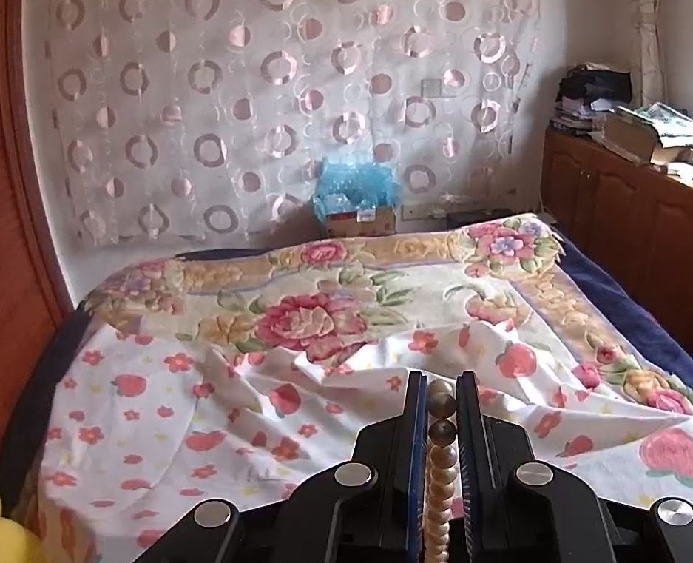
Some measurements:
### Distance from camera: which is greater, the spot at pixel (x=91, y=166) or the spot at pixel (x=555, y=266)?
spot at pixel (x=91, y=166)

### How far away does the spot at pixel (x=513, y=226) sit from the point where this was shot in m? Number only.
1.39

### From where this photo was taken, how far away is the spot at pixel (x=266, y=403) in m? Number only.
0.84

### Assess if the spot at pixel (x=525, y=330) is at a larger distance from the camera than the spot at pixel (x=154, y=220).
no

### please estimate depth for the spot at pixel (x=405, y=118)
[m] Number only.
1.95

